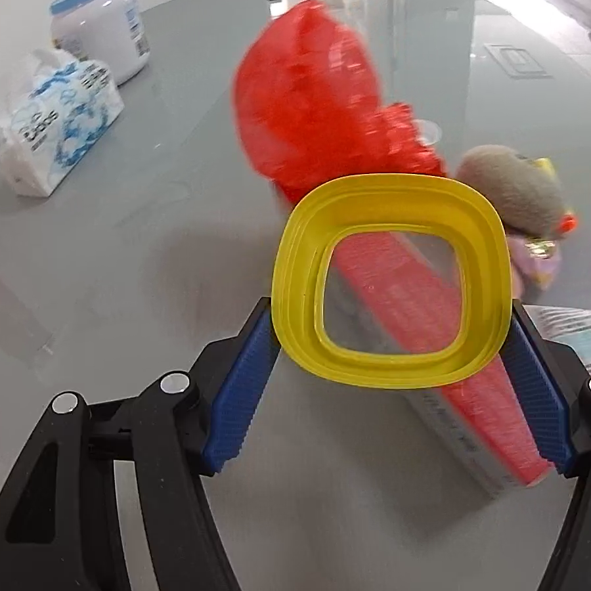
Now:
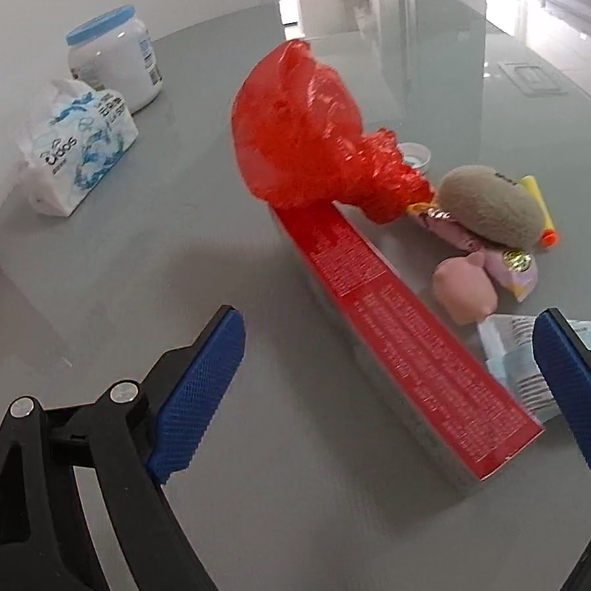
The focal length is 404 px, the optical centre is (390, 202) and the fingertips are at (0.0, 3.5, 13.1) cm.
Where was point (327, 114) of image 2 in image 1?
[350, 83]
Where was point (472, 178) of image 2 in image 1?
[497, 159]
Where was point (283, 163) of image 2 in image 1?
[296, 137]
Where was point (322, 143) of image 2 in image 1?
[344, 115]
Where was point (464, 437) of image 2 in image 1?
[508, 442]
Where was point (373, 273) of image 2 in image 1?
[397, 260]
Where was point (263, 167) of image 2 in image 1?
[272, 141]
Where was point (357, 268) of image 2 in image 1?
[379, 255]
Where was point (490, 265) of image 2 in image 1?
[513, 252]
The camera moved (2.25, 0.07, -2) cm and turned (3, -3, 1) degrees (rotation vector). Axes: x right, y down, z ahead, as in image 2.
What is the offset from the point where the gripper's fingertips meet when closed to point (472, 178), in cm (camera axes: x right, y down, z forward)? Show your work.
Same point in image 1: (497, 159)
Lens distortion: small
With the camera's turn undone = (497, 159) rotated by (-3, 3, -1) degrees = (519, 178)
Shift in x = 519 - 472 = 47 px
Pixels from centre = 519 - 390 = 129 px
Depth = (focal length * move right - pixels from centre * move ahead) / shift = (404 * 2.25 - 129 * (-2)) / 47 = (909 - (-258)) / 47 = 1167 / 47 = 24.8 cm
Right of the camera = (x - centre x) * depth / focal length = (472 - 390) * 24.8 / 404 = 5.0 cm
Down from the camera = (y - centre y) * depth / focal length = (178 - 202) * 24.8 / 404 = -1.5 cm
Offset = (right, down, depth) - fingertips = (5.0, -1.5, 24.8) - (0.0, 3.5, 13.1) = (5.0, -5.0, 11.7) cm
Is that point where the fingertips would close? no
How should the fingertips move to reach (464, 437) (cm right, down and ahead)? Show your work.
Same point in image 1: (508, 442)
Lens distortion: too large to triangulate
Depth by eye: about 13.7 cm
Right of the camera: about 2.9 cm
Down from the camera: about 9.2 cm
Offset = (right, down, depth) - fingertips = (2.9, 9.2, 13.7) - (0.0, 3.5, 13.1) = (2.9, 5.7, 0.6) cm
Is that point where the fingertips would close? no
